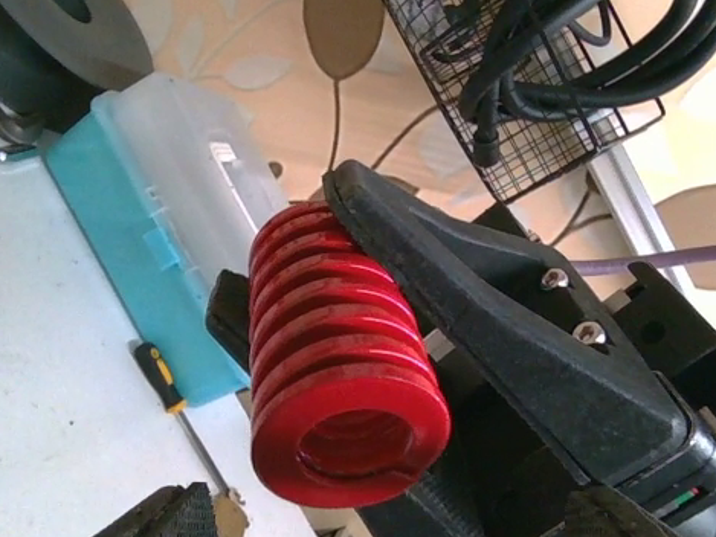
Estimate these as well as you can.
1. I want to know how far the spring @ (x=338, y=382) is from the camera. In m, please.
About 0.081 metres from the camera.
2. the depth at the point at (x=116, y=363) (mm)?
465 millimetres.
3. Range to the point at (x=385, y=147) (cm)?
Somewhere near 57.6 centimetres.
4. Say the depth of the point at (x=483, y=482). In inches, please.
Depth: 5.3 inches.
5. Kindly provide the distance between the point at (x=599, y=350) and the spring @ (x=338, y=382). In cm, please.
About 6.7 centimetres.
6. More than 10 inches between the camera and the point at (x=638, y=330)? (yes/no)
no
